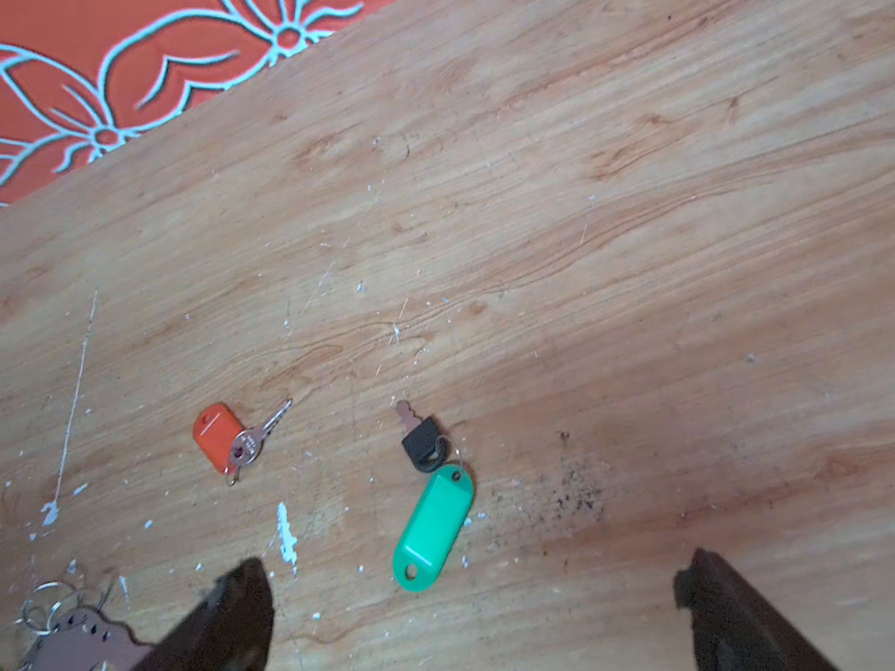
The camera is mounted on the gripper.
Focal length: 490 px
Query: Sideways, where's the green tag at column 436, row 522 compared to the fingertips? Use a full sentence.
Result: The horizontal offset in the image from the tool tip to the green tag at column 436, row 522 is 2.1 cm left.
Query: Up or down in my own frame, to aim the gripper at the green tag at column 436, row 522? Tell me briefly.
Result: The gripper should go down.
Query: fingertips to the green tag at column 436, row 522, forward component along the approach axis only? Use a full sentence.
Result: Along the tool axis, the green tag at column 436, row 522 sits beyond the tool tip by 8.5 cm.
